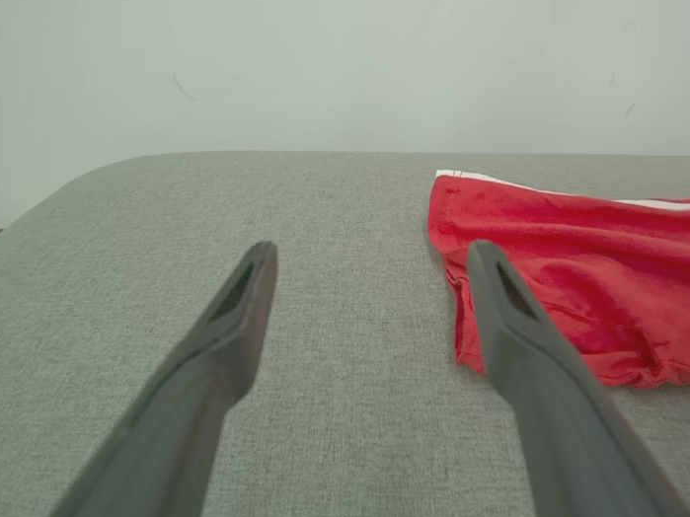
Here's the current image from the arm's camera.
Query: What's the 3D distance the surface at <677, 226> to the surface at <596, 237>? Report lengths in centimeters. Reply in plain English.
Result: The distance separating the surface at <677, 226> and the surface at <596, 237> is roughly 5.7 cm.
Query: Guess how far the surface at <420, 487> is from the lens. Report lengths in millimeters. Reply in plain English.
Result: The depth of the surface at <420, 487> is 184 mm.
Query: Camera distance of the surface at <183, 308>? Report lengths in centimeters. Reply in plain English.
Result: Seen from the camera, the surface at <183, 308> lies at a depth of 26.3 cm.
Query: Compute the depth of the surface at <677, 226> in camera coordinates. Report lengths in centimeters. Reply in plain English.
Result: The camera is separated from the surface at <677, 226> by 25.7 cm.
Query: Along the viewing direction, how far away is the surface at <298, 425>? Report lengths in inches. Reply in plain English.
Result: Measured from the camera, the surface at <298, 425> is 8.1 in away.
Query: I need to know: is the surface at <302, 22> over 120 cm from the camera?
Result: No.
